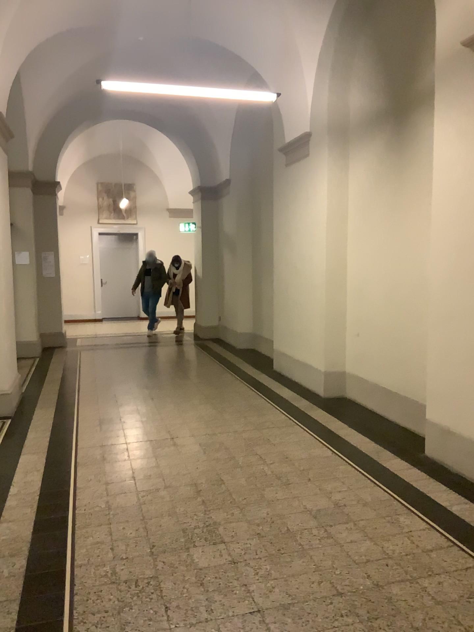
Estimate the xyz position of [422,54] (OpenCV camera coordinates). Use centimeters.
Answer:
(165, -226, 467)

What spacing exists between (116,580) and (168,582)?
0.84 ft

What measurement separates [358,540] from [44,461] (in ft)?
7.93

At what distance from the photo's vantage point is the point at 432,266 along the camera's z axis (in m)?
4.11

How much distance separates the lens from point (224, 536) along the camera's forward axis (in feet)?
9.77

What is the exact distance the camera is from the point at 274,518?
10.4 feet

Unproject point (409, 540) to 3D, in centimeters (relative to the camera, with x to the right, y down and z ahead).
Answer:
(96, 128, 291)

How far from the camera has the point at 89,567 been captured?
2684 millimetres

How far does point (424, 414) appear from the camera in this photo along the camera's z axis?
429 centimetres

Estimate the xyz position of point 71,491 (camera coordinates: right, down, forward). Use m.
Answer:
(-1.11, 1.23, 3.55)

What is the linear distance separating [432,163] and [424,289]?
3.31 ft

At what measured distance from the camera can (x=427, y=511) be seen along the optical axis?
10.7 feet

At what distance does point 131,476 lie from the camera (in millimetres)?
3777

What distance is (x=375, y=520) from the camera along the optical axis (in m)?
3.13

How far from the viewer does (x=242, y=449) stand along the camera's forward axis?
432 cm

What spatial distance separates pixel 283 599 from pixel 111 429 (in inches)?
105

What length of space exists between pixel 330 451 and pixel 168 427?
1.50 metres
